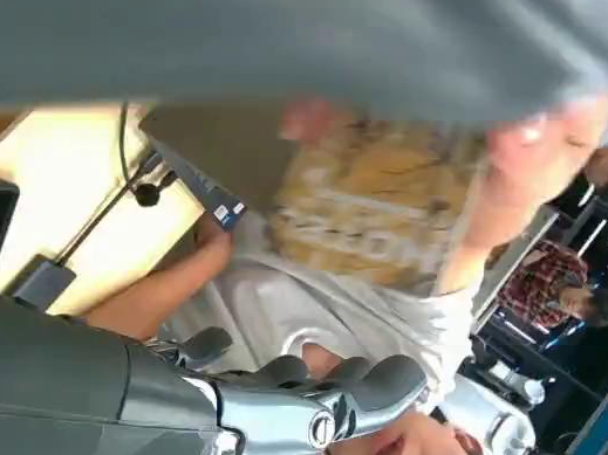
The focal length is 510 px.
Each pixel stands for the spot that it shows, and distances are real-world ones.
What distance separates the point at (118, 225) from the point at (244, 121)?
roughly 208 mm
The point at (244, 121) or the point at (118, 225), farther from camera?
the point at (118, 225)
Between the point at (108, 123) and the point at (69, 144), how far is it?
roughly 39 mm
Which is nearer in depth, the point at (159, 223) or the point at (69, 144)?
the point at (69, 144)
How far away does the point at (100, 259) sit from the point where this was shot?
roughly 547 mm
Checking: how far is the point at (95, 221) from my camera right now?
roughly 505 mm
